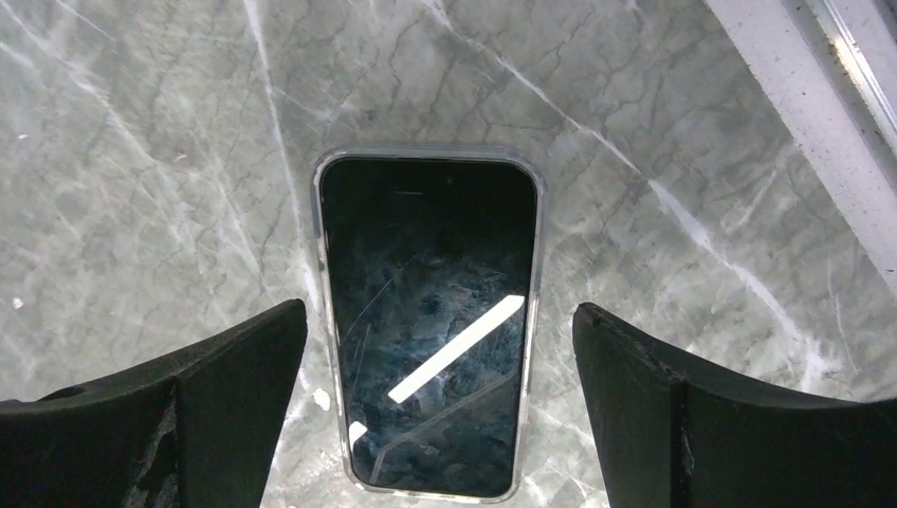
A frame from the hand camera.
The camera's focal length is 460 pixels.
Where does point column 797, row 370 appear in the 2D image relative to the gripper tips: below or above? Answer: Below
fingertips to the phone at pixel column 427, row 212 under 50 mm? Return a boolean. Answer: True
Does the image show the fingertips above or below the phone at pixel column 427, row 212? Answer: Below
